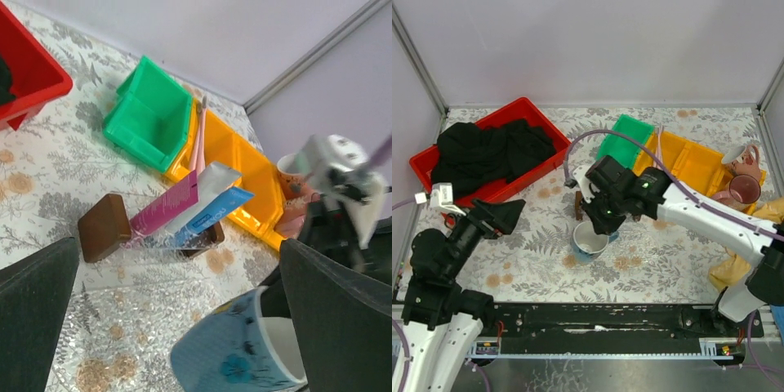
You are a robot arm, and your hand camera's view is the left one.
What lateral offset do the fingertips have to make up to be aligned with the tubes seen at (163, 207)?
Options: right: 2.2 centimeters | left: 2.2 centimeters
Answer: left: 2.2 centimeters
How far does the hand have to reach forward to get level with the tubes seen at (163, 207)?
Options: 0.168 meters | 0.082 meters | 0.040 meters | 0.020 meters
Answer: 0.168 meters
